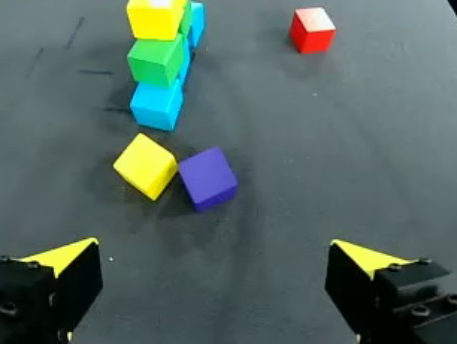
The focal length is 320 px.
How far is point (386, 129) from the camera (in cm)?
24.5
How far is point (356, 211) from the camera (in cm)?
21.4
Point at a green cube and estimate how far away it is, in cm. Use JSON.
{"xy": [157, 62], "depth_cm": 20.4}
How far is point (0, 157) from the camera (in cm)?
23.6
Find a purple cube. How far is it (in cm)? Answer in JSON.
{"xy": [209, 181], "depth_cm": 19.8}
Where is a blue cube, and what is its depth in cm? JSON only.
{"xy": [157, 106], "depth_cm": 22.2}
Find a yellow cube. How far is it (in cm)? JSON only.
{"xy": [147, 166], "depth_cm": 20.3}
